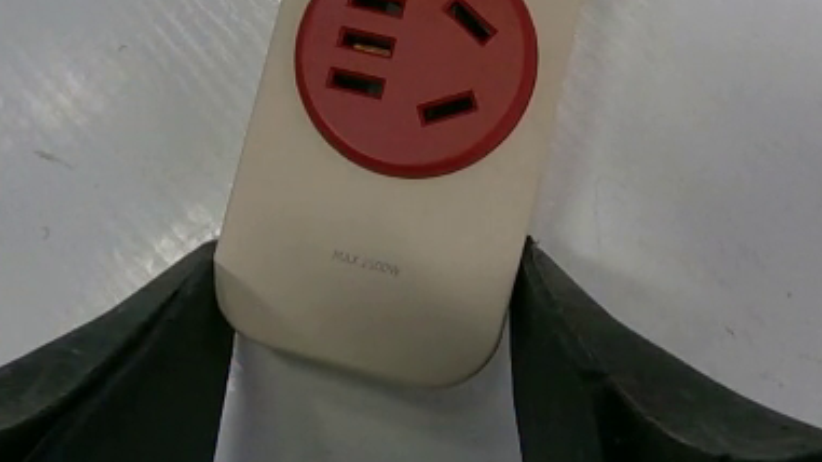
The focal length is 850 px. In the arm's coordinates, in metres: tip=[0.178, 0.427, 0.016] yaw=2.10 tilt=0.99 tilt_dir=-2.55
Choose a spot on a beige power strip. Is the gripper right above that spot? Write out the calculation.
Beige power strip: pixel (354, 268)
Spot straight below the gripper: (369, 267)
Error right in the picture: about 0.001 m
Error up in the picture: about -0.001 m
Picture right, in the arm's axes = (cos(yaw), sin(yaw)) = (cos(2.10), sin(2.10)) = (-0.505, 0.863)
Picture up, in the arm's axes = (-sin(yaw), cos(yaw)) = (-0.863, -0.505)
Move = error right * picture right + error up * picture up = 0.001 * (-0.505, 0.863) + (-0.001) * (-0.863, -0.505) = (0.000, 0.001) m
Target = tip + move = (0.178, 0.427) + (0.000, 0.001) = (0.178, 0.428) m
Length of the move = sqrt(0.000^2 + 0.001^2) = 0.001 m
Lined up (within 0.02 m)? 0.001 < 0.02, so yes
